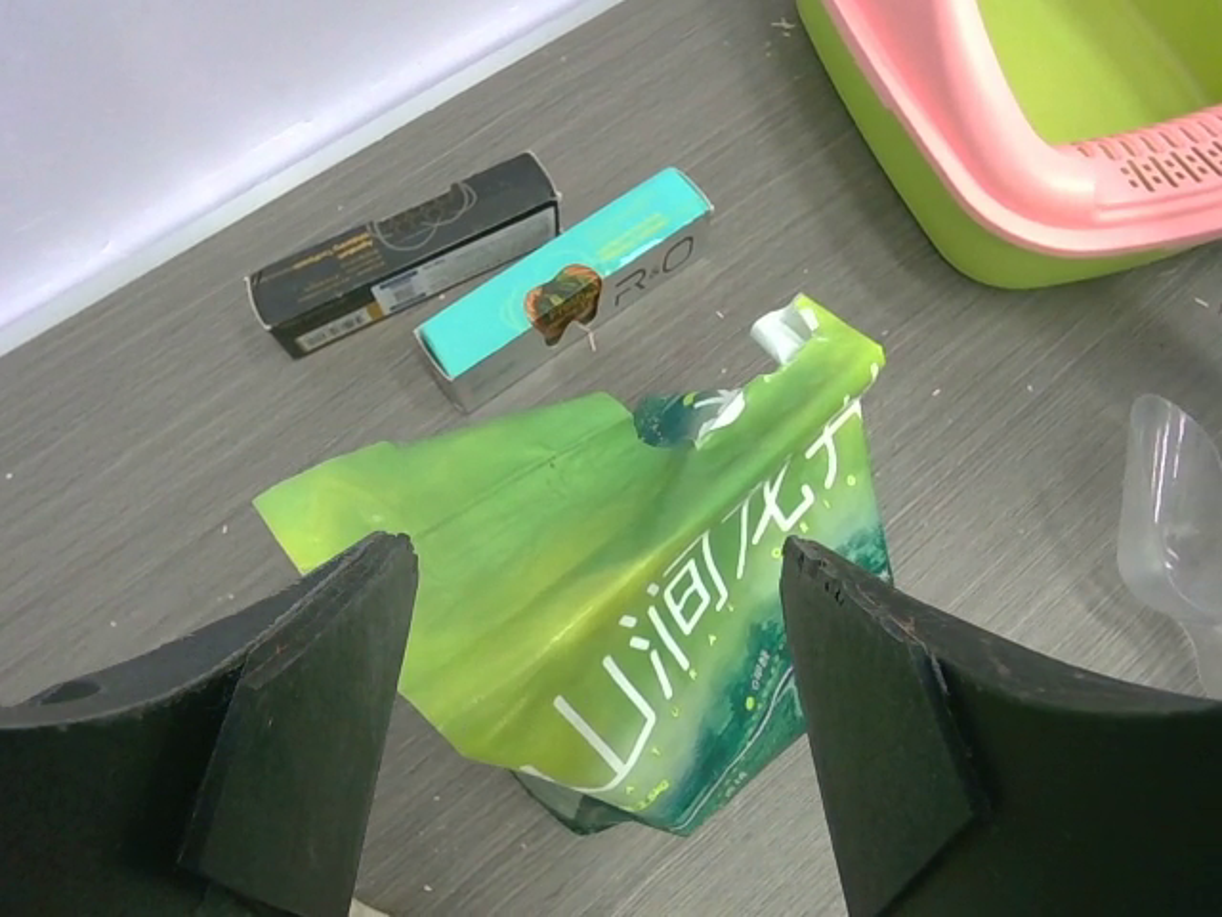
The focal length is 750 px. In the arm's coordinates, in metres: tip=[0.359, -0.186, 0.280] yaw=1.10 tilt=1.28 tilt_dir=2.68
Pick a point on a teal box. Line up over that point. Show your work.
Teal box: at (493, 335)
Going straight down, the gripper lands at: (606, 617)
Error right in the picture: about -0.067 m
Error up in the picture: about 0.186 m
Picture right, in the arm's axes = (cos(yaw), sin(yaw)) = (cos(1.10), sin(1.10)) = (0.454, 0.891)
Picture up, in the arm's axes = (-sin(yaw), cos(yaw)) = (-0.891, 0.454)
Move = error right * picture right + error up * picture up = -0.067 * (0.454, 0.891) + 0.186 * (-0.891, 0.454) = (-0.196, 0.025) m
Goal = tip + move = (0.359, -0.186) + (-0.196, 0.025) = (0.163, -0.161) m
Length of the move = sqrt((-0.196)^2 + 0.025^2) = 0.198 m
Already lined up (within 0.02 m)? 0.198 >= 0.02, so no
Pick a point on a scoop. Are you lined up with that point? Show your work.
Scoop: at (1169, 545)
Going straight down, the gripper lands at: (606, 617)
Error right in the picture: about 0.307 m
Error up in the picture: about 0.076 m
Picture right, in the arm's axes = (cos(yaw), sin(yaw)) = (cos(1.10), sin(1.10)) = (0.454, 0.891)
Picture up, in the arm's axes = (-sin(yaw), cos(yaw)) = (-0.891, 0.454)
Move = error right * picture right + error up * picture up = 0.307 * (0.454, 0.891) + 0.076 * (-0.891, 0.454) = (0.072, 0.308) m
Goal = tip + move = (0.359, -0.186) + (0.072, 0.308) = (0.431, 0.122) m
Length of the move = sqrt(0.072^2 + 0.308^2) = 0.316 m
Lined up (within 0.02 m)? 0.316 >= 0.02, so no
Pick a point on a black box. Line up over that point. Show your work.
Black box: at (371, 272)
Going straight down, the gripper lands at: (606, 617)
Error right in the picture: about -0.139 m
Error up in the picture: about 0.229 m
Picture right, in the arm's axes = (cos(yaw), sin(yaw)) = (cos(1.10), sin(1.10)) = (0.454, 0.891)
Picture up, in the arm's axes = (-sin(yaw), cos(yaw)) = (-0.891, 0.454)
Move = error right * picture right + error up * picture up = -0.139 * (0.454, 0.891) + 0.229 * (-0.891, 0.454) = (-0.267, -0.020) m
Goal = tip + move = (0.359, -0.186) + (-0.267, -0.020) = (0.092, -0.206) m
Length of the move = sqrt((-0.267)^2 + (-0.020)^2) = 0.268 m
Already lined up (within 0.02 m)? 0.268 >= 0.02, so no
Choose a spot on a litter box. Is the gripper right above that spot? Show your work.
Litter box: at (1054, 161)
Going straight down, the gripper lands at: (606, 617)
Error right in the picture: about 0.228 m
Error up in the picture: about 0.248 m
Picture right, in the arm's axes = (cos(yaw), sin(yaw)) = (cos(1.10), sin(1.10)) = (0.454, 0.891)
Picture up, in the arm's axes = (-sin(yaw), cos(yaw)) = (-0.891, 0.454)
Move = error right * picture right + error up * picture up = 0.228 * (0.454, 0.891) + 0.248 * (-0.891, 0.454) = (-0.117, 0.316) m
Goal = tip + move = (0.359, -0.186) + (-0.117, 0.316) = (0.242, 0.130) m
Length of the move = sqrt((-0.117)^2 + 0.316^2) = 0.337 m
Lined up (within 0.02 m)? 0.337 >= 0.02, so no
